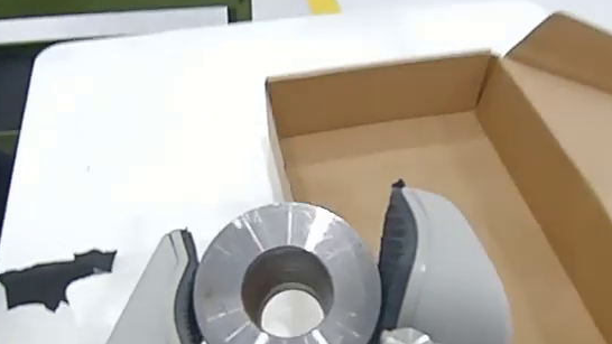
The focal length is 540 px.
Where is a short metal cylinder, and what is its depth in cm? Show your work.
Pixel: (278, 249)
Edges: (194, 295), (379, 295)
Size in pixels = 379 - 194 = 185 px
Real size ~ 3.8 cm
Distance = focal length * real size / size in pixels = 540 * 3.8 / 185 = 11.1 cm
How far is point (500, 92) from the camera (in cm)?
46.9
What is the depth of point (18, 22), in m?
1.479
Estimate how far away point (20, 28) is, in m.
1.452
